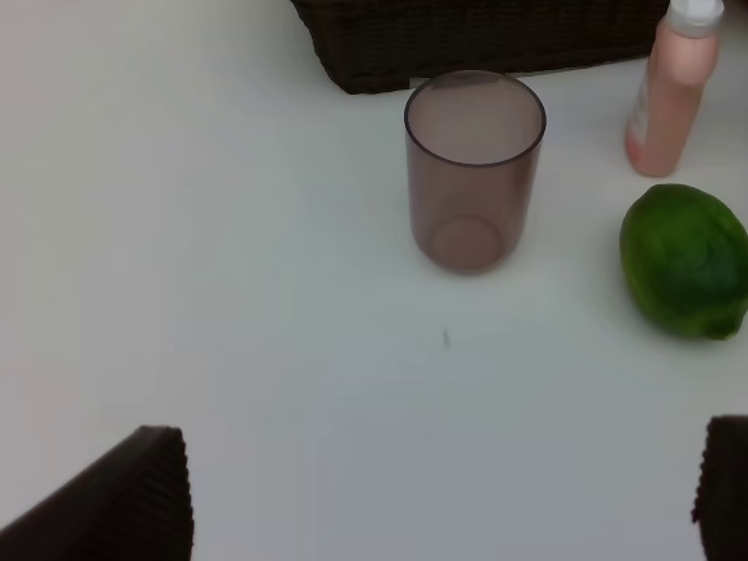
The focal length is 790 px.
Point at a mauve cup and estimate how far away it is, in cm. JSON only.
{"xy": [473, 172], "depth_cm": 39.1}
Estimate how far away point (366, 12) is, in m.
0.50
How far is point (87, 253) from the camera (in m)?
0.48
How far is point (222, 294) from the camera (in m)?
0.46
